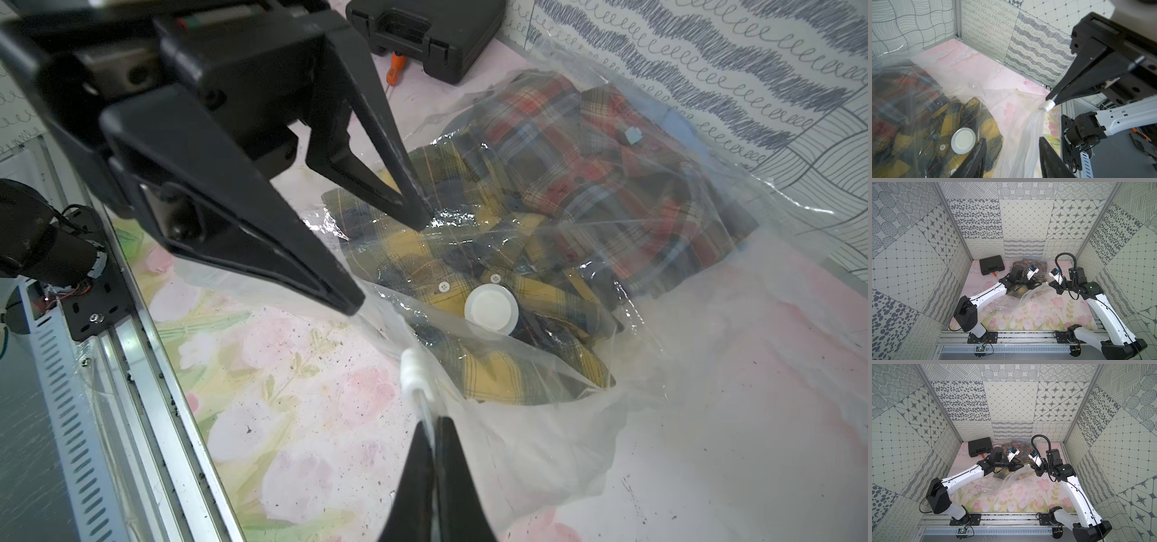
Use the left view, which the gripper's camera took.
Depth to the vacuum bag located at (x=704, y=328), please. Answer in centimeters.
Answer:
36.5 centimeters
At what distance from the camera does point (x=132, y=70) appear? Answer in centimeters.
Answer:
8.5 centimeters
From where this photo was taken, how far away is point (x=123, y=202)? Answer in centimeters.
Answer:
9.7 centimeters
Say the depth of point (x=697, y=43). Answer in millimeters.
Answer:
387 millimeters
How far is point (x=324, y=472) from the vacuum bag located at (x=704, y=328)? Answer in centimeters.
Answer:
46.5 centimeters
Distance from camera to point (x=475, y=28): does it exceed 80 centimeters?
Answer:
no
